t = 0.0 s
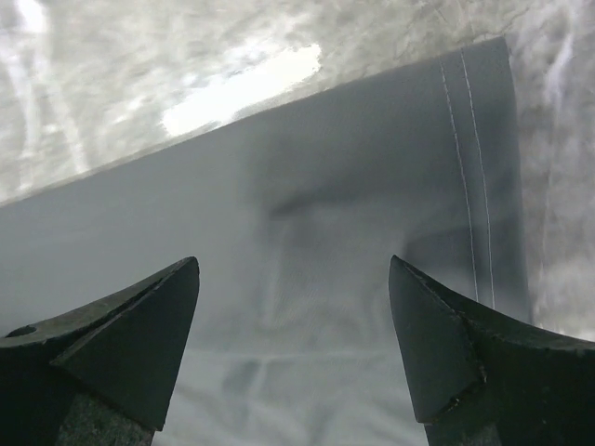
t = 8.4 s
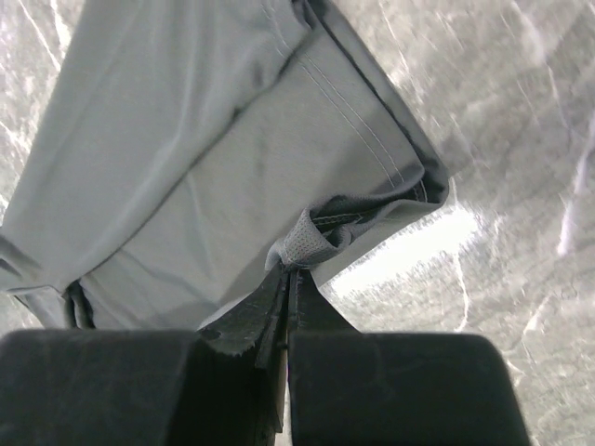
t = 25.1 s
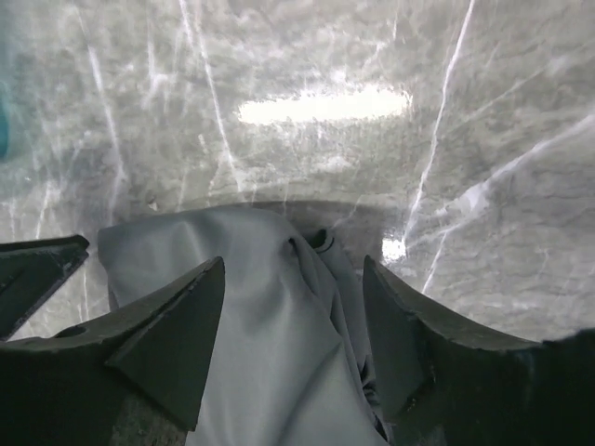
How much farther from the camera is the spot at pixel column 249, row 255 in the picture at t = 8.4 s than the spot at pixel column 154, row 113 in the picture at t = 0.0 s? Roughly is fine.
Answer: 0.09 m
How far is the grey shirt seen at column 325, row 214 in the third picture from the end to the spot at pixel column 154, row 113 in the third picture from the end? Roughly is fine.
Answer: 0.09 m
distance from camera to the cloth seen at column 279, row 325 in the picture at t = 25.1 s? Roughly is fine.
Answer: 0.21 m
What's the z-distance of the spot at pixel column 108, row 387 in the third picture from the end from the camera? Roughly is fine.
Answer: 0.08 m
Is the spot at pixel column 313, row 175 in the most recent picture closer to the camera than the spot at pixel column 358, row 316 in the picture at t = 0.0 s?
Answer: nope
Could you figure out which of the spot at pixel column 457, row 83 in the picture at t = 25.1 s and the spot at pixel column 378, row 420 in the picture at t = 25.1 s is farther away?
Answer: the spot at pixel column 378, row 420 in the picture at t = 25.1 s
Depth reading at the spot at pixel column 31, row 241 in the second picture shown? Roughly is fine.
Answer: 0.43 m
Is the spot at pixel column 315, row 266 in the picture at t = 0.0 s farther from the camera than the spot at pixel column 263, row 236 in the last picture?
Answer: nope
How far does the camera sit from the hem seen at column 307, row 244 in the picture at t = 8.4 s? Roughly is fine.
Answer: 0.13 m
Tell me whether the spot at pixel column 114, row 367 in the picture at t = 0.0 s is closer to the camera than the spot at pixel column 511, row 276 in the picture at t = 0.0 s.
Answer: yep
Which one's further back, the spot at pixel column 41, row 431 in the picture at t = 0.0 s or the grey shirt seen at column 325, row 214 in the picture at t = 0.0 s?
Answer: the grey shirt seen at column 325, row 214 in the picture at t = 0.0 s
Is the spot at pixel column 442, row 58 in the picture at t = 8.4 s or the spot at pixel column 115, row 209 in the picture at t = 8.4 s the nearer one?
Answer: the spot at pixel column 442, row 58 in the picture at t = 8.4 s
